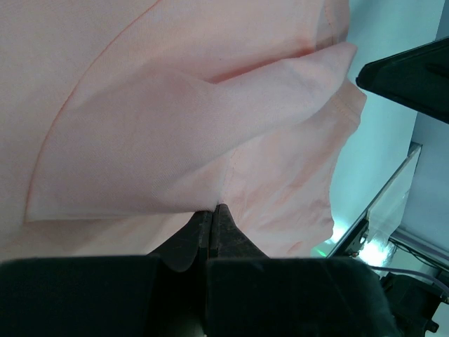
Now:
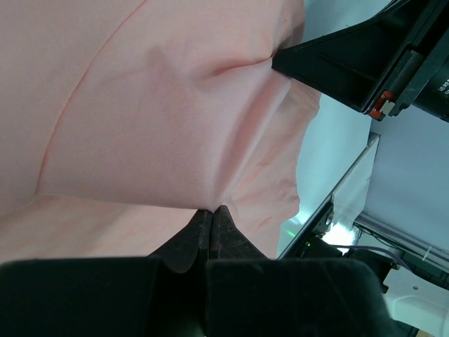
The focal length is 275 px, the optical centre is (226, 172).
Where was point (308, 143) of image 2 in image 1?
[344, 159]
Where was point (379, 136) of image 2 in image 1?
[420, 146]
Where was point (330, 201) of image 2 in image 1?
[364, 218]
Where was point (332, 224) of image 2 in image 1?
[367, 241]
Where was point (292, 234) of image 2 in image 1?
[324, 255]
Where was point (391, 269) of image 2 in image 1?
[441, 303]
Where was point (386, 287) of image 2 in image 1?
[436, 325]
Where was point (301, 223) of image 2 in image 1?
[333, 243]
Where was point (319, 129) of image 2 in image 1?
[357, 143]
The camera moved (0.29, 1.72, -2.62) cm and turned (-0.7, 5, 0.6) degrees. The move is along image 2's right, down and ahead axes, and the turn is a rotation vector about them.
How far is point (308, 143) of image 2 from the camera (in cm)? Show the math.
Match in image 1: (344, 159)
Lens distortion: small
Corrected for the turn = (344, 159) rotated by (0.7, -5, -0.6) degrees = (316, 155)
Shift in y = 155 - 143 = 12 px
Pixels from centre = 155 - 172 = -17 px
Depth = (focal length * move down - pixels from centre * move ahead) / shift = (275 * 1.72 - (-17) * (-2.62)) / 12 = (473 - 44.54) / 12 = 428.46 / 12 = 35.7 cm
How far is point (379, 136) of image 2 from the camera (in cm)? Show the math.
Match in image 1: (420, 146)
Lens distortion: small
Corrected for the turn = (420, 146) rotated by (0.7, -5, -0.6) degrees = (386, 142)
Shift in x = 386 - 379 = 7 px, too small to triangulate
Estimated depth ~ 59.2 cm
